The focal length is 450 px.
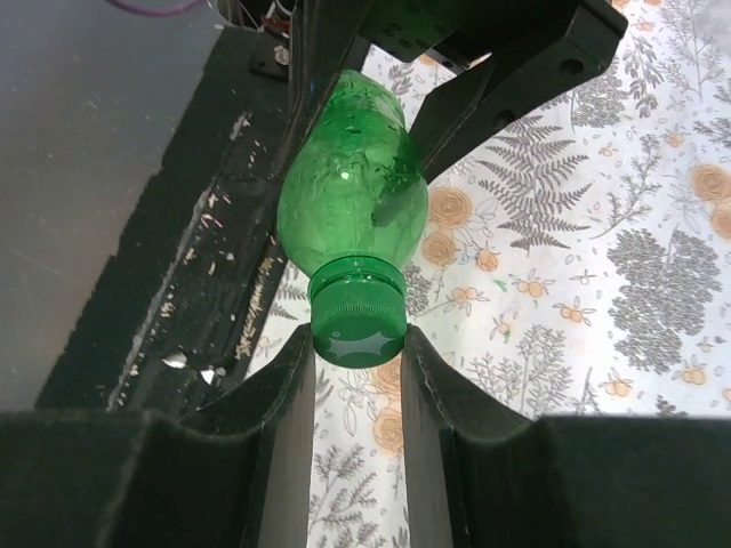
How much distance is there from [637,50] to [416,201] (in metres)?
0.43

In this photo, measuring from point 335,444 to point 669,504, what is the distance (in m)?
0.30

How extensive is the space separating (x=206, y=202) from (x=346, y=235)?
10.88 inches

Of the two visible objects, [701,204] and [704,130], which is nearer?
[701,204]

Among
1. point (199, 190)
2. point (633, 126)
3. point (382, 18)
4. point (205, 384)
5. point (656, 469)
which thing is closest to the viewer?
point (656, 469)

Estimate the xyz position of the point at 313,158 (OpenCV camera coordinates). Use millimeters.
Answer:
(-19, -45, 165)

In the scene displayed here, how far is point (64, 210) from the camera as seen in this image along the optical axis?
1.255 ft

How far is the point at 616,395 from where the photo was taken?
32.6 centimetres

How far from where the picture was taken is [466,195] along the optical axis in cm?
38.8

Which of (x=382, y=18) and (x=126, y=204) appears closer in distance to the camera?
(x=382, y=18)

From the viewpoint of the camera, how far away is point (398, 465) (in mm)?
309

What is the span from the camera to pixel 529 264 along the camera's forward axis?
1.195 ft

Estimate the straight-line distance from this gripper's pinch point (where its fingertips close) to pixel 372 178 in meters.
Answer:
0.06

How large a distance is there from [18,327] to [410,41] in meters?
0.35

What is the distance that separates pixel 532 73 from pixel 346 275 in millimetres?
99

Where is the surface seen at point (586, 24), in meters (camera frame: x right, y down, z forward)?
(0.070, -0.081, 0.142)

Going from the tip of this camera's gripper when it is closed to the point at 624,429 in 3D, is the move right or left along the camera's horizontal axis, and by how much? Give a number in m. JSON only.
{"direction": "right", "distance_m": 0.021}

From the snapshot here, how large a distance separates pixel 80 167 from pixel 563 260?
428 mm

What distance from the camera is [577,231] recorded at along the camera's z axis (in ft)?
1.23

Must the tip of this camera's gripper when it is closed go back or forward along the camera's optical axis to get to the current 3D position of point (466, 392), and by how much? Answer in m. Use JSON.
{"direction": "back", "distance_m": 0.059}

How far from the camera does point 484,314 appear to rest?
0.35 metres

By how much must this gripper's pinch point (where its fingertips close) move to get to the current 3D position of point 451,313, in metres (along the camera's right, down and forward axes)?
(0.068, 0.008, 0.200)

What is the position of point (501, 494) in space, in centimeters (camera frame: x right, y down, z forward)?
(1.2, 2.0, 4.0)

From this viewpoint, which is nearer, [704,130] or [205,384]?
[205,384]

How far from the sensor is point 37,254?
36.8 centimetres

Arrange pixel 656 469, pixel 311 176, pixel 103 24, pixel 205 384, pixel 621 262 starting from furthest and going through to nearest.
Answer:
pixel 103 24 → pixel 621 262 → pixel 205 384 → pixel 311 176 → pixel 656 469

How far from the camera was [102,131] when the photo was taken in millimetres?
413
